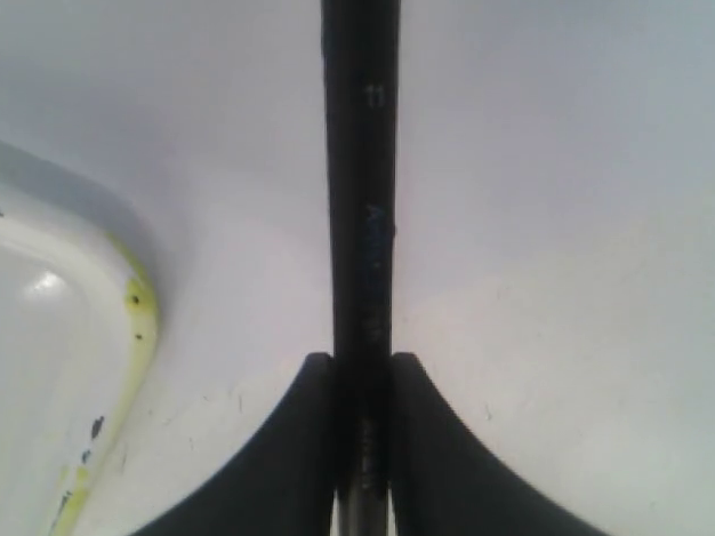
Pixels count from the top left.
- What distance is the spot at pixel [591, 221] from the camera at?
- Around 14.9 cm.
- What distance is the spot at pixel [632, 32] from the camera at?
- Around 13.1 cm.
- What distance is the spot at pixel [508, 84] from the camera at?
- Around 13.3 cm.
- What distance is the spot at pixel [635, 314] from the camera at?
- Around 16.2 cm.
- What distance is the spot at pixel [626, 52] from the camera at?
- Around 13.2 cm.
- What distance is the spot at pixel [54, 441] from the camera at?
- Around 15.4 cm.
